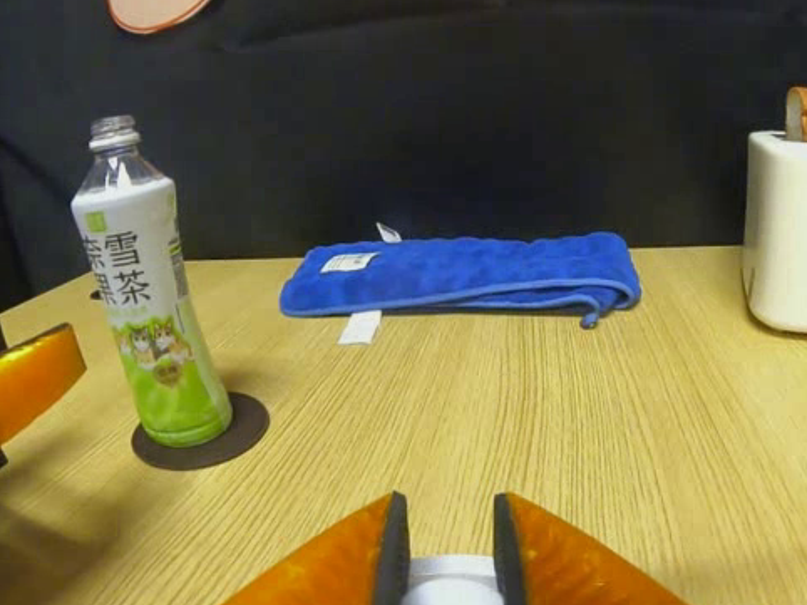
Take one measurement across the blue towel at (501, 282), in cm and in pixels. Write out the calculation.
Physical span ≈ 37.8 cm
Edge pixels: (281, 292), (637, 277)
Apparent span = √((637 − 281)² + (292 − 277)²) = 356 px
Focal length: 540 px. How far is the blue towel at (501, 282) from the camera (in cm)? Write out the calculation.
Distance from the camera = focal length × physical span ÷ apparent span = 540 × 37.8 ÷ 356 = 57.3 cm
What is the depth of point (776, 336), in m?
0.39
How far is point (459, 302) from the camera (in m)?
0.52
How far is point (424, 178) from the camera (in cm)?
67.4
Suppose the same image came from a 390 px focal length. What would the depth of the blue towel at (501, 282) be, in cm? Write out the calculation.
Distance from the camera = focal length × physical span ÷ apparent span = 390 × 37.8 ÷ 356 = 41.4 cm
